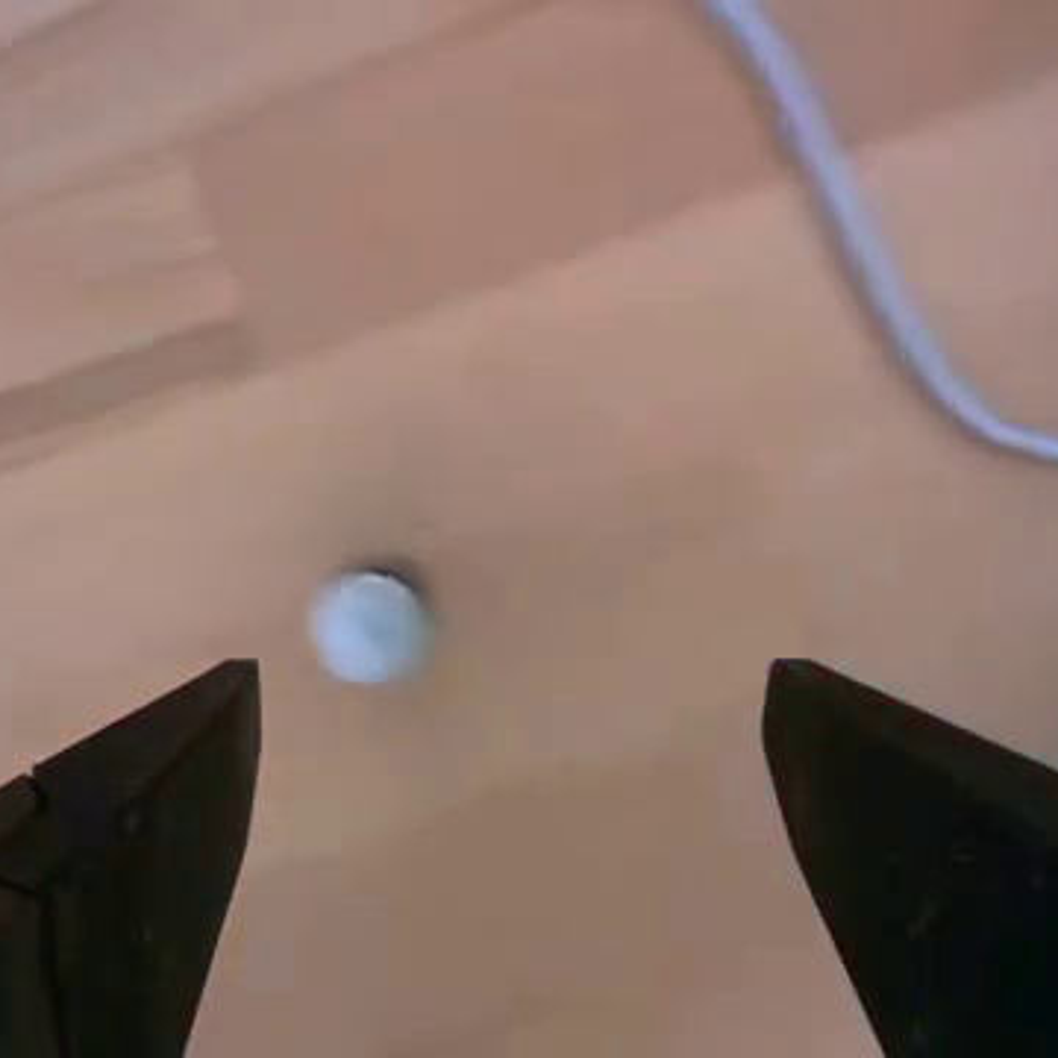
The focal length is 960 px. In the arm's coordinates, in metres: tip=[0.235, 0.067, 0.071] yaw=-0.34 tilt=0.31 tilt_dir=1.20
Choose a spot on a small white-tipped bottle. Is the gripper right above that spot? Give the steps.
Small white-tipped bottle: pixel (368, 624)
Spot straight below the gripper: (445, 622)
Gap right in the picture ≈ -0.015 m
Gap up in the picture ≈ 0.002 m
Picture right, in the arm's axes = (cos(yaw), sin(yaw)) = (cos(-0.34), sin(-0.34)) = (0.943, -0.333)
Picture up, in the arm's axes = (-sin(yaw), cos(yaw)) = (0.333, 0.943)
Move = gap right * picture right + gap up * picture up = -0.015 * (0.943, -0.333) + 0.002 * (0.333, 0.943) = (-0.013, 0.007) m
Goal = tip + move = (0.235, 0.067) + (-0.013, 0.007) = (0.222, 0.074) m
Distance to move = sqrt((-0.013)^2 + 0.007^2) = 0.015 m
Lined up (within 0.02 m)? 0.015 < 0.02, so yes
